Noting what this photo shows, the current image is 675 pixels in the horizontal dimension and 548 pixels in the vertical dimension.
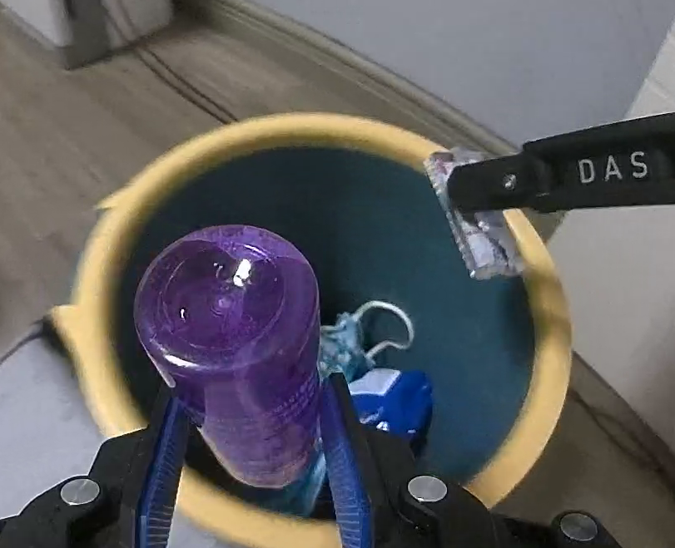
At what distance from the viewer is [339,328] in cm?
44.6

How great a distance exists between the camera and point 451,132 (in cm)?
67.8

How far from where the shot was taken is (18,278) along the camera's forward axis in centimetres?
51.7

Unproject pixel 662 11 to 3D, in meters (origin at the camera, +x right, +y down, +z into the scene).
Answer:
(0.341, -0.257, 0.392)

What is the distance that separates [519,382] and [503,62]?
1.460 ft

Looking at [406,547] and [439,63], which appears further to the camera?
[439,63]

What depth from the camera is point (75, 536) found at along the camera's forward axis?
0.064 m

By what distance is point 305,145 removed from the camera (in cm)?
32.5

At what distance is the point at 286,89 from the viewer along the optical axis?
2.519 feet

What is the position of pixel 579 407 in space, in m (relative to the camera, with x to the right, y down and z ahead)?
(0.280, 0.149, 0.525)

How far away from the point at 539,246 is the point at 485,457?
0.415 ft

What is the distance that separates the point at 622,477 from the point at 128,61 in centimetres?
95.0

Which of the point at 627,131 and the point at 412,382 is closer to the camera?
the point at 627,131

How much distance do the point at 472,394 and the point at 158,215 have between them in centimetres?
23.8

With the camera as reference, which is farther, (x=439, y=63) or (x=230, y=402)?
(x=439, y=63)

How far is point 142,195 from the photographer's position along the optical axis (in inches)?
10.60

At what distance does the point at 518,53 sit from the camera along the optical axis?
54.5 cm
